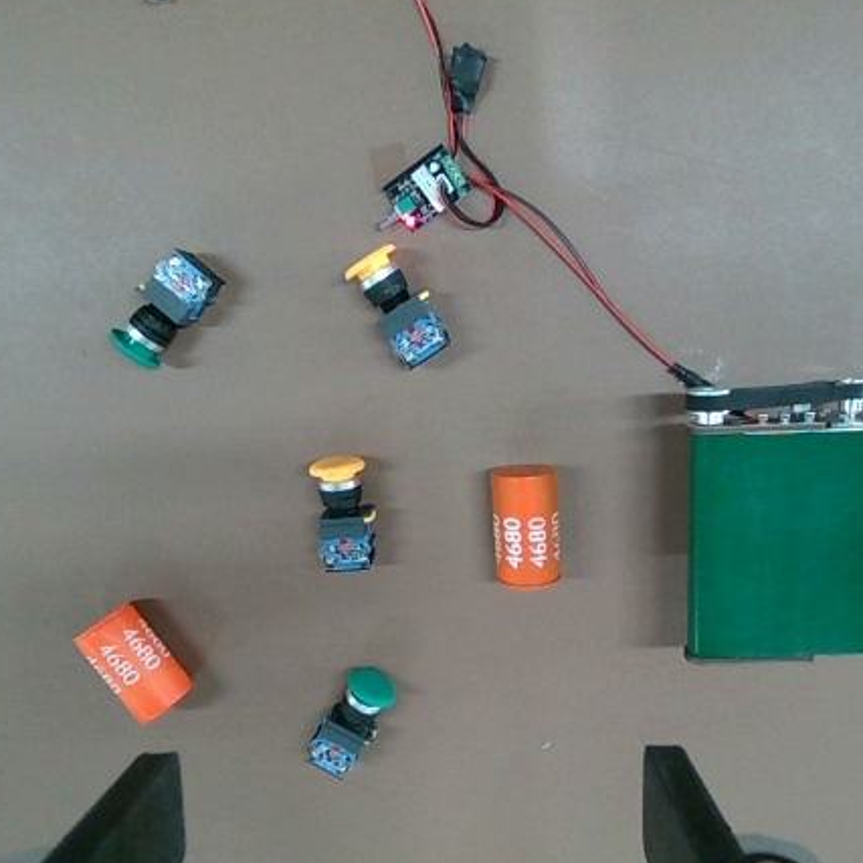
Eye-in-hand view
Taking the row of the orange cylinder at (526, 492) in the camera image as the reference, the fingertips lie below it.
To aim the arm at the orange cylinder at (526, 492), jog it 4.9 cm to the right and 1.7 cm up.
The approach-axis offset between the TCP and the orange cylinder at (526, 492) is 36.0 cm.
